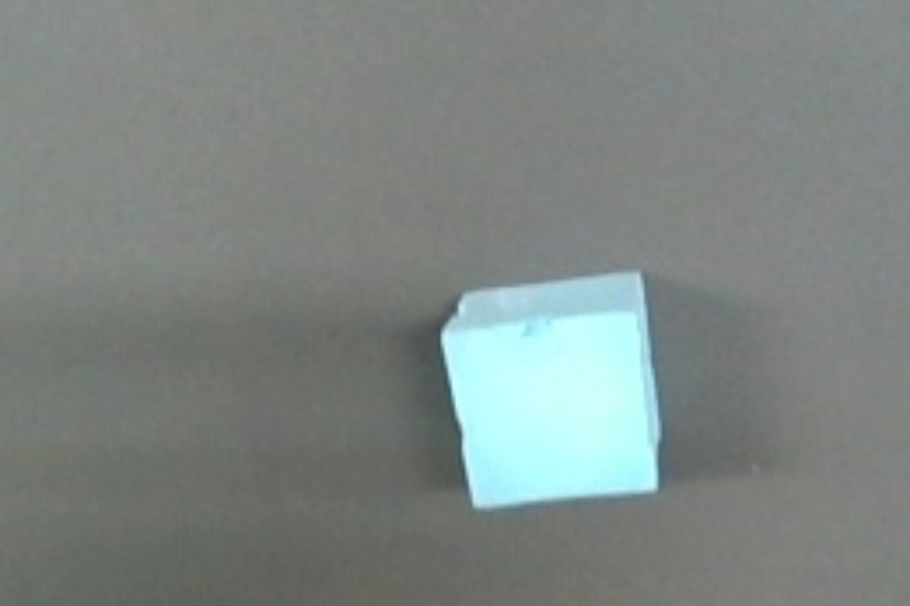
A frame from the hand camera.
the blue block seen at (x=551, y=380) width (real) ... 62 mm
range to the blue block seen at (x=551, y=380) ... 423 mm
